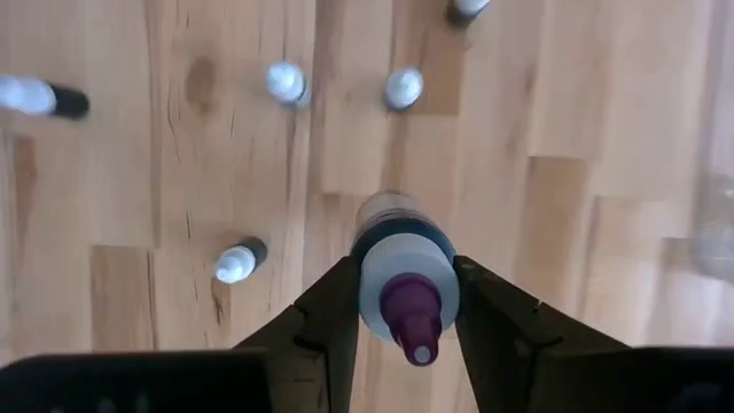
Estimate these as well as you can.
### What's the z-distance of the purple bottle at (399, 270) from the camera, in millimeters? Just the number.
97

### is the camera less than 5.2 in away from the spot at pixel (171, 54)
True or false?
False.

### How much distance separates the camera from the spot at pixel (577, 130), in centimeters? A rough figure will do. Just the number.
22

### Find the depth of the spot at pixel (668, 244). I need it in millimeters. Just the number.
233

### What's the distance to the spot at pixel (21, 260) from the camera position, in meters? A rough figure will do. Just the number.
0.23

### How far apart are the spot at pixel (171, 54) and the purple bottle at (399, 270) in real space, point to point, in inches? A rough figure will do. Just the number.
8

